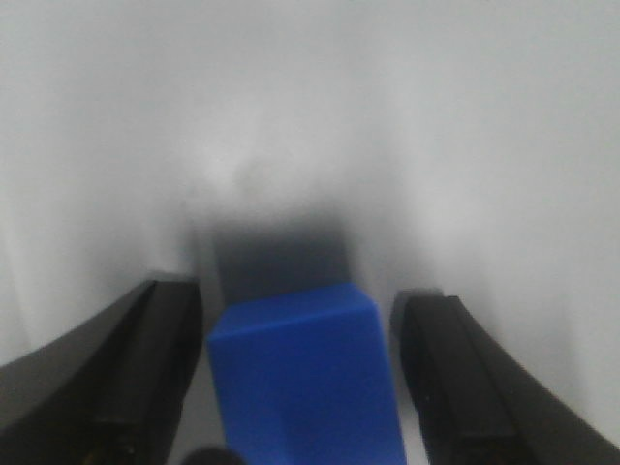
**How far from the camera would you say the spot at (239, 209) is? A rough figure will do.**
0.13 m

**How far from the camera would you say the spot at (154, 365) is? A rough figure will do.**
0.09 m

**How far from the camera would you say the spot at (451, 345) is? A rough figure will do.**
0.10 m

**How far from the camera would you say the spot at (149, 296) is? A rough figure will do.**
0.11 m

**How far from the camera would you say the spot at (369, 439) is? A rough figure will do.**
0.10 m

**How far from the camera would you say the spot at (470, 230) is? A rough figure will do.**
0.14 m

